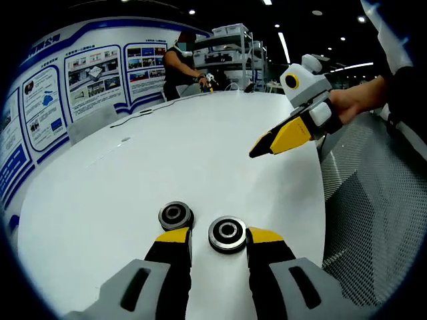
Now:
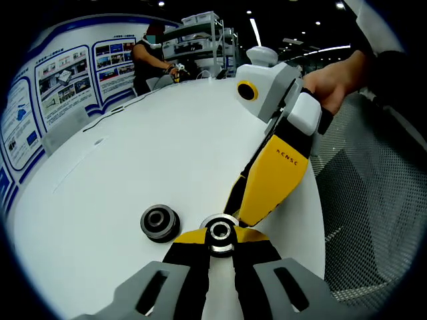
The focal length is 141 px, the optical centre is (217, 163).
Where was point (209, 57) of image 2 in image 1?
[238, 69]
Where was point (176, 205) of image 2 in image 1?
[192, 204]
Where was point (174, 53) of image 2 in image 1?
[204, 62]
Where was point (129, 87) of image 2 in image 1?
[159, 91]
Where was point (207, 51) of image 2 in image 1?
[237, 63]
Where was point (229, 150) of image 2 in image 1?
[248, 161]
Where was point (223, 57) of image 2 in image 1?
[252, 70]
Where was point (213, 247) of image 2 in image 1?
[219, 244]
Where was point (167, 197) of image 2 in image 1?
[185, 195]
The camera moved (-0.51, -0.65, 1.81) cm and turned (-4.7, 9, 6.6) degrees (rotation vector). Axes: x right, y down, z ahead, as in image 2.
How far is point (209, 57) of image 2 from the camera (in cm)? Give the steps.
Same point in image 1: (238, 69)
Lens distortion: too large to triangulate
Estimated depth: about 264.2 cm
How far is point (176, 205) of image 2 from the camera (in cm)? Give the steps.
Same point in image 1: (192, 204)
Lens distortion: small
Without the rotation = (192, 204) rotated by (4.7, -9, -6.6) degrees = (174, 197)
Parallax in y = 197 - 205 = -8 px, too small to triangulate
Estimated depth: about 16.9 cm
